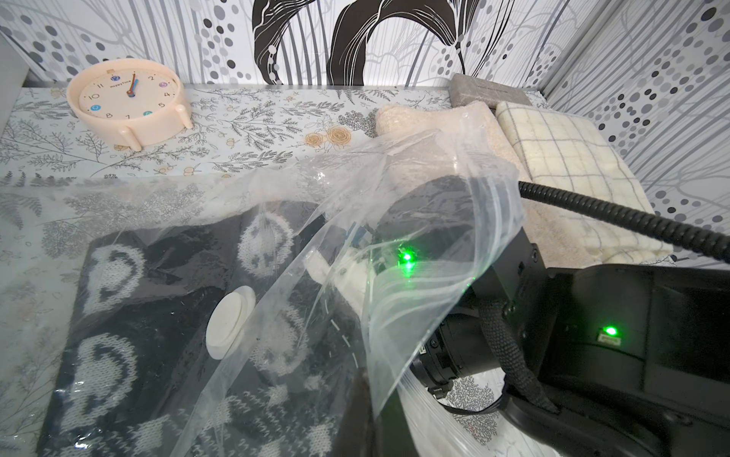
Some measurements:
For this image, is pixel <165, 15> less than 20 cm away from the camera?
nope
